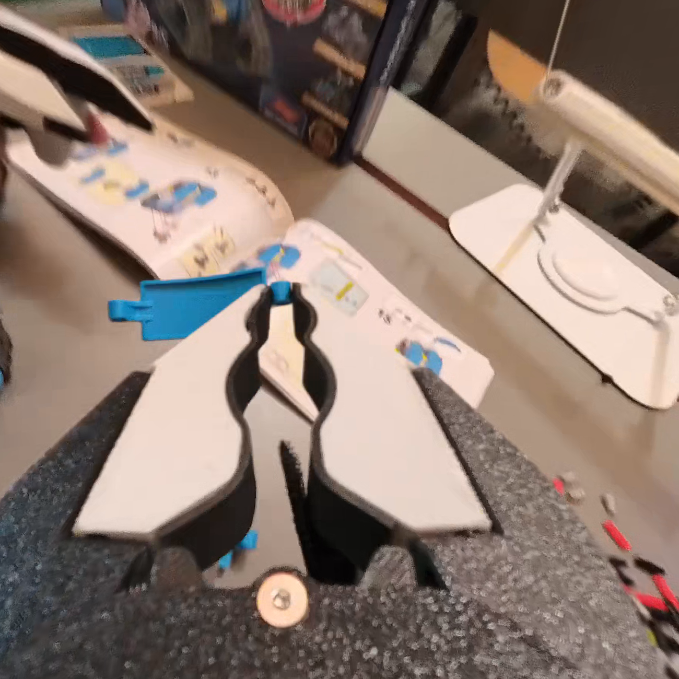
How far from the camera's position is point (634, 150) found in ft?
0.866

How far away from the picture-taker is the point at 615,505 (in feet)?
0.954

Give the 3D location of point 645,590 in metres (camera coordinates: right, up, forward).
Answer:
(0.166, -0.139, 0.263)

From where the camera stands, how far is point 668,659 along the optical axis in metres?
0.241

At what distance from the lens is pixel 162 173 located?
294mm

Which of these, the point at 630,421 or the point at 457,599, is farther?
the point at 630,421

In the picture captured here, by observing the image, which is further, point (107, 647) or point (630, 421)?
point (630, 421)

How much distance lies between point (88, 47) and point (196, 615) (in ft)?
1.651

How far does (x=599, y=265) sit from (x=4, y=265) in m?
0.481

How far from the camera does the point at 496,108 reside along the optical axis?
2.370m

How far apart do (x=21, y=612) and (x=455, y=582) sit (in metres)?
0.057

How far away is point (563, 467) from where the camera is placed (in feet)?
0.962

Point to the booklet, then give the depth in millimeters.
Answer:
(199, 220), 274 millimeters

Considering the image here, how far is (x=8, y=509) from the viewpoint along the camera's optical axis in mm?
60

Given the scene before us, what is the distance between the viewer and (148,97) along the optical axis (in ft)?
1.178

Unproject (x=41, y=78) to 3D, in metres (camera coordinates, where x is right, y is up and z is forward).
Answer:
(-0.113, 0.098, 0.142)

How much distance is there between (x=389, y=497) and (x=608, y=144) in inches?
11.39
